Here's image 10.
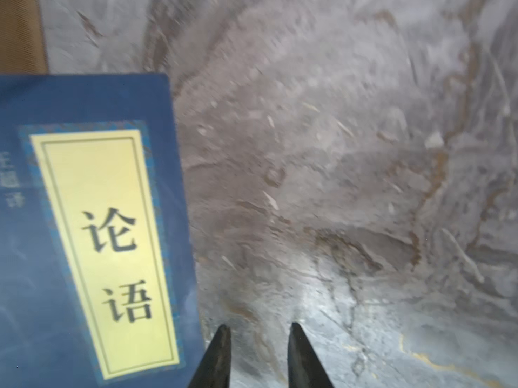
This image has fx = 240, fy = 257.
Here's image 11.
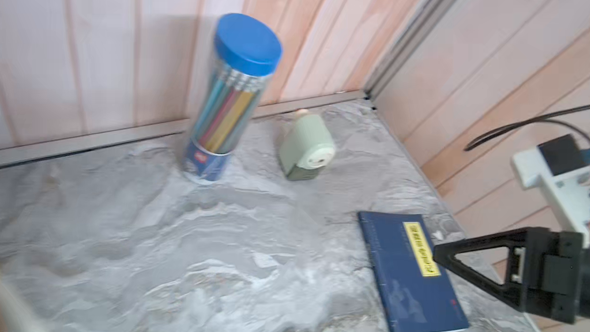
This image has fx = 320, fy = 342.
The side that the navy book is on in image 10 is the left.
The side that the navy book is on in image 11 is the right.
